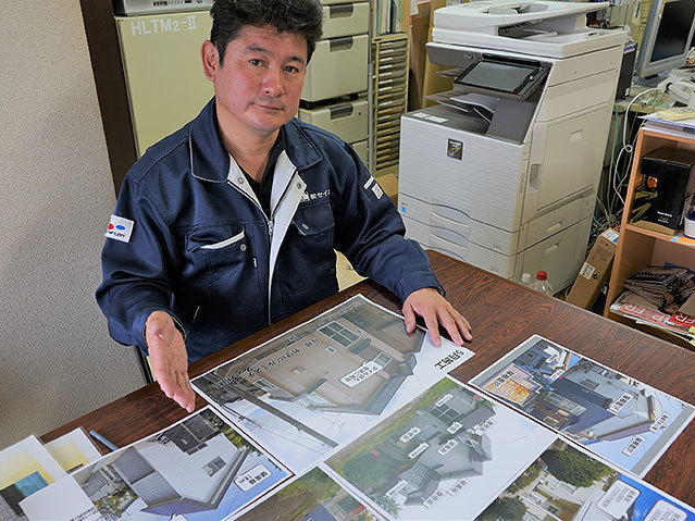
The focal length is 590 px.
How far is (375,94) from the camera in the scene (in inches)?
136

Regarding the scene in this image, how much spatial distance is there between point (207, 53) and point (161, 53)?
0.54 meters

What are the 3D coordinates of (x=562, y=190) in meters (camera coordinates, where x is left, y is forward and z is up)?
(-0.88, 2.42, 0.28)

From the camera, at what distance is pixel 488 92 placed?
220 centimetres

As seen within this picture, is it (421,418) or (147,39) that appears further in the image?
(147,39)

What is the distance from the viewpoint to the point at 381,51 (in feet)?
11.1

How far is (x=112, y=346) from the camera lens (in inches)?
64.0

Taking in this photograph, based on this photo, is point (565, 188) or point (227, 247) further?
point (565, 188)

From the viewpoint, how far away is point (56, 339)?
1510 millimetres

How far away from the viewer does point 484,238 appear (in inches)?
94.5

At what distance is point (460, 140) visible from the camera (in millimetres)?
2332

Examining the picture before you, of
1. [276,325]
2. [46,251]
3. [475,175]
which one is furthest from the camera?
[475,175]

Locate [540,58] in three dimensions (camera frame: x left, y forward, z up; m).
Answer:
(-0.69, 2.13, 0.73)

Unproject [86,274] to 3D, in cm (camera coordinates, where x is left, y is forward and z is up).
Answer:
(67, 152, -4)

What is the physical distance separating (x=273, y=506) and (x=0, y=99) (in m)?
1.05

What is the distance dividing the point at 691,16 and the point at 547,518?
3.25m

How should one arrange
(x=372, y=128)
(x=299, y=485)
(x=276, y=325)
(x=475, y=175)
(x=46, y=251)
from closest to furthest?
(x=299, y=485) < (x=276, y=325) < (x=46, y=251) < (x=475, y=175) < (x=372, y=128)

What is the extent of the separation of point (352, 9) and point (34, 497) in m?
2.86

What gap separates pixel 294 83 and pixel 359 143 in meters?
2.30

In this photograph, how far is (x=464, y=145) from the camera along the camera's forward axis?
7.61ft

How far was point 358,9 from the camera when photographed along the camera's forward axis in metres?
3.11

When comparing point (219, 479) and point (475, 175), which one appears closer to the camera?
point (219, 479)

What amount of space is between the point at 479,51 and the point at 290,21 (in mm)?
1326
